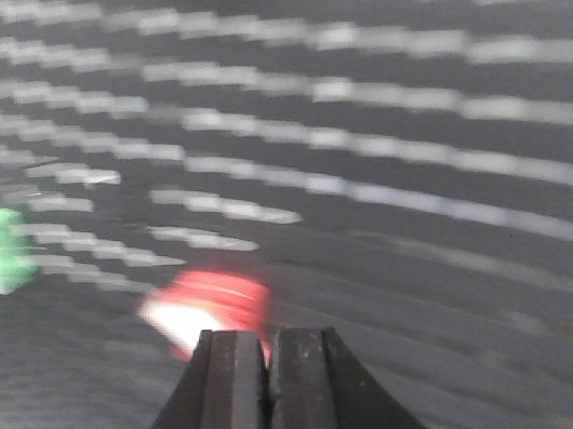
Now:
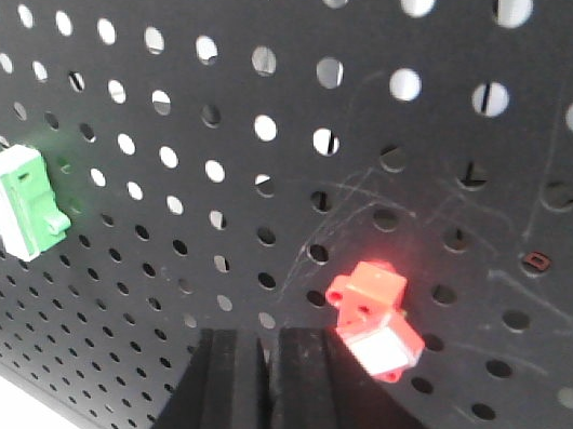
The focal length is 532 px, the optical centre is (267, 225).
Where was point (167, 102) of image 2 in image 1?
[119, 181]
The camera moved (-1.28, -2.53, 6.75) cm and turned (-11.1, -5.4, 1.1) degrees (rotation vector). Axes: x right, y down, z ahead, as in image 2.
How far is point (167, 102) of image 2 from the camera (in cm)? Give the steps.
Match in image 1: (119, 181)
Lens distortion: small
Corrected for the turn = (119, 181) rotated by (11.1, 5.4, -1.1) degrees = (166, 79)
Parallax in y = 79 − 102 = -23 px
Pixels from centre = 79 − 225 = -146 px
Depth = (focal length × move down − pixels from centre × move ahead) / parallax = (532 × (-2.53) − (-146) × 6.75) / (-23) = (-1345.96 − (-985.5)) / (-23) = -360.46 / (-23) = 15.7 cm
